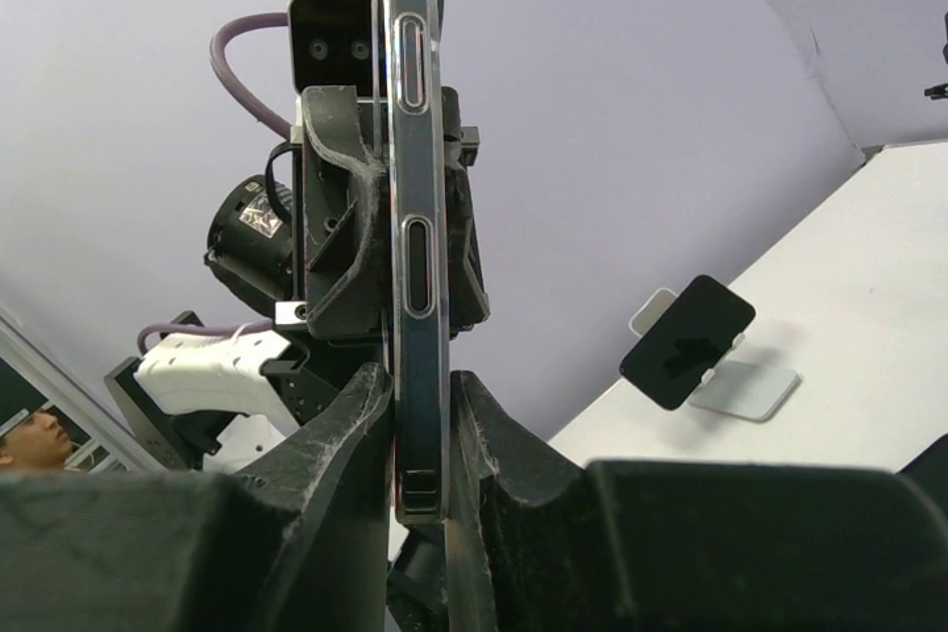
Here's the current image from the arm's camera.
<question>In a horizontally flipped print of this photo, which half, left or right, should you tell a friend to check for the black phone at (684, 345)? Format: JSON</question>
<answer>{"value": "left"}</answer>
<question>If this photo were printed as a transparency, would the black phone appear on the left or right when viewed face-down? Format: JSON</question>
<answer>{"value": "left"}</answer>
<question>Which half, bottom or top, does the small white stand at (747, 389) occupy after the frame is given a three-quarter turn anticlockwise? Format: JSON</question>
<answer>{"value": "bottom"}</answer>
